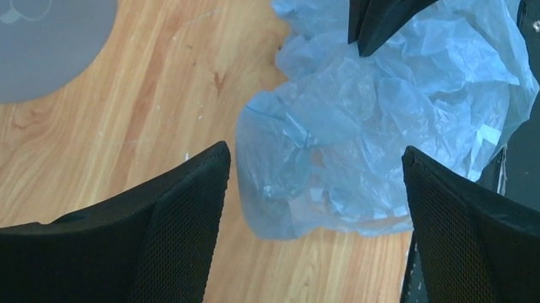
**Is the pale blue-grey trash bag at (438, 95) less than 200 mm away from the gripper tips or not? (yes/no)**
yes

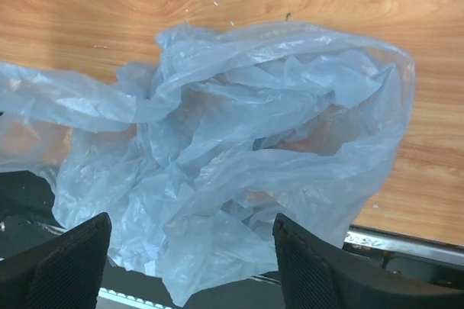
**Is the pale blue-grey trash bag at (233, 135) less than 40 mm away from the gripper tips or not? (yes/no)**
no

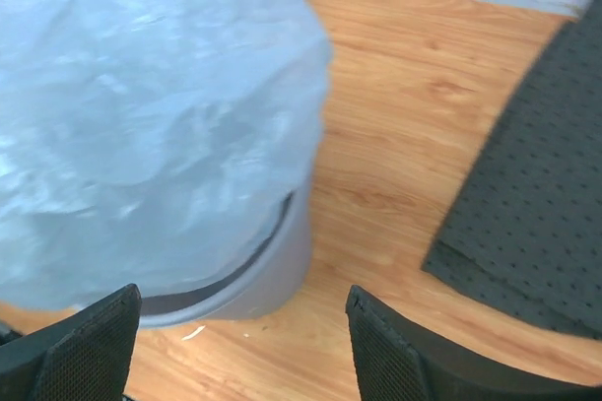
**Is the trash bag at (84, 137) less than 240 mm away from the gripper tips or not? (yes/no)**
yes

